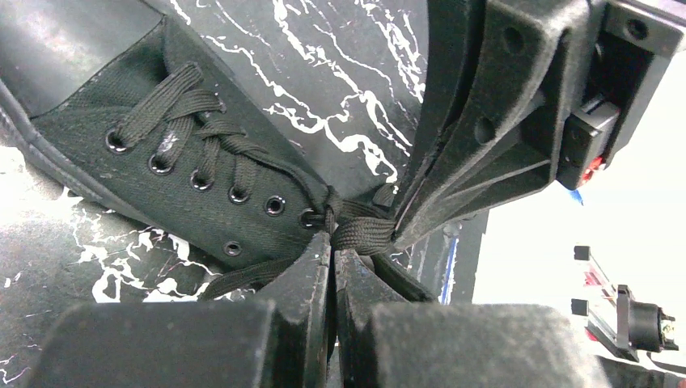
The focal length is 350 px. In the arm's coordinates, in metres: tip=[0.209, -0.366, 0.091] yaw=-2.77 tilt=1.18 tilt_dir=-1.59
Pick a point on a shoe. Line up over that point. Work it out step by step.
Shoe: at (186, 178)
Going straight down, the gripper lands at: (242, 241)
Gap right in the picture ≈ -0.051 m
Gap up in the picture ≈ 0.024 m
Picture right, in the arm's axes = (cos(yaw), sin(yaw)) = (cos(-2.77), sin(-2.77)) = (-0.932, -0.363)
Picture up, in the arm's axes = (-sin(yaw), cos(yaw)) = (0.363, -0.932)
Move = gap right × picture right + gap up × picture up = -0.051 × (-0.932, -0.363) + 0.024 × (0.363, -0.932) = (0.056, -0.004) m
New position = tip + move = (0.209, -0.366) + (0.056, -0.004) = (0.265, -0.370) m
Distance to move = √(0.056² + (-0.004)²) = 0.056 m
Already lined up (within 0.02 m)? 0.056 ≥ 0.02, so no
